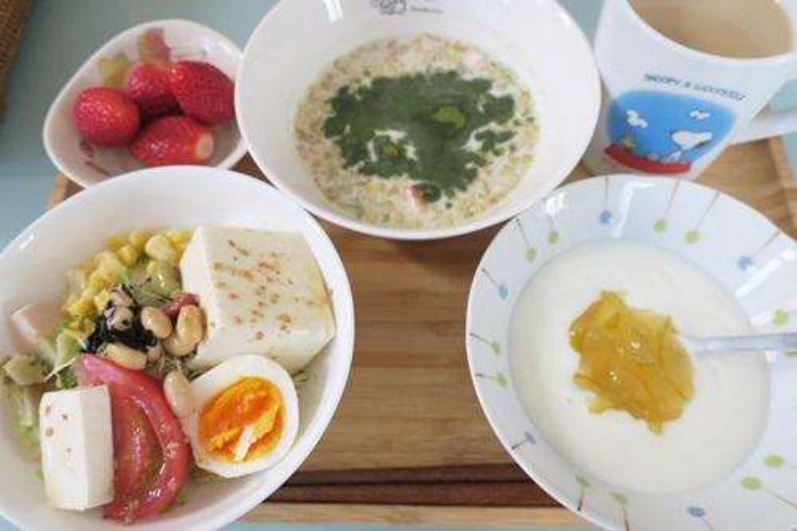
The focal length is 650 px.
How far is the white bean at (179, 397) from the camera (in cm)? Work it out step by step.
Edge pixels: (171, 371), (186, 417)
Actual span ≈ 2.0 cm
Span in pixels = √((186 - 171)² + (417 - 371)²) = 48 px
Distance = focal length × actual span / span in pixels = 650 × 2.0 / 48 = 27.1 cm
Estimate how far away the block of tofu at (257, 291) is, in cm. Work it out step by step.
Edge pixels: (183, 290), (327, 290)
Actual span ≈ 6.5 cm
Span in pixels = 327 - 183 = 144 px
Distance = focal length × actual span / span in pixels = 650 × 6.5 / 144 = 29.3 cm
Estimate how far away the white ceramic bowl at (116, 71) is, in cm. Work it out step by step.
Edge pixels: (42, 142), (243, 142)
Actual span ≈ 12.4 cm
Span in pixels = 243 - 42 = 201 px
Distance = focal length × actual span / span in pixels = 650 × 12.4 / 201 = 40.1 cm
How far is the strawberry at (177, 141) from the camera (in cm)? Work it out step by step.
Edge pixels: (130, 145), (214, 141)
Actual span ≈ 4.9 cm
Span in pixels = √((214 - 130)² + (145 - 141)²) = 84 px
Distance = focal length × actual span / span in pixels = 650 × 4.9 / 84 = 37.9 cm
